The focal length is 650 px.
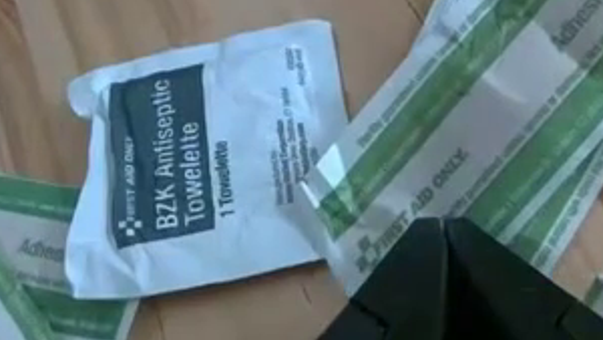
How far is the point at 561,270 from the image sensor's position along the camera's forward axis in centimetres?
10.1

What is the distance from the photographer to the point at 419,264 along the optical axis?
0.281ft

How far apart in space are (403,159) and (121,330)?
0.058m

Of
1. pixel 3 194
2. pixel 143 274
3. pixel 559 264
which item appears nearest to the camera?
pixel 559 264

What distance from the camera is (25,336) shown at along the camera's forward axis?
12.8cm

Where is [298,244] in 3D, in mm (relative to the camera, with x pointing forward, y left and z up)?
(116, 0, -13)

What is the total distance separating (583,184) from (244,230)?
59 mm

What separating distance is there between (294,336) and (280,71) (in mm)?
50

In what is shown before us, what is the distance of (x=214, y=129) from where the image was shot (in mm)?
129

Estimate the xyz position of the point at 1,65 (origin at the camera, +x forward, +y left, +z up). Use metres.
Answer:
(0.157, 0.067, 0.024)

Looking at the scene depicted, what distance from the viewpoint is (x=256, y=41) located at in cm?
13.3

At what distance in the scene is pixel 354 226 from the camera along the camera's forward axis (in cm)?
11.3

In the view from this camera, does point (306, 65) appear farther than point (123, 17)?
No

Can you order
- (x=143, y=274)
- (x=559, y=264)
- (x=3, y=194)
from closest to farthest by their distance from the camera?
(x=559, y=264)
(x=143, y=274)
(x=3, y=194)

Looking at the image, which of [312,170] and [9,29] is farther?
[9,29]

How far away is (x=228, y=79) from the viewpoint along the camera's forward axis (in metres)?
0.133

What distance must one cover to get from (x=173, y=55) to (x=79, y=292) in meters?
0.050

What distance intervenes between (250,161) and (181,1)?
46mm

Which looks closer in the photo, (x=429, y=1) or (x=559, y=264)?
(x=559, y=264)

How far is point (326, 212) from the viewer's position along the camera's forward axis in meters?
0.116

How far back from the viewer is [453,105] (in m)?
0.114

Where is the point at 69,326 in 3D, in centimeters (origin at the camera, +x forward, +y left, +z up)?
(12.6, 4.1, -2.8)

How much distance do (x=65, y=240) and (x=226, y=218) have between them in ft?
0.112
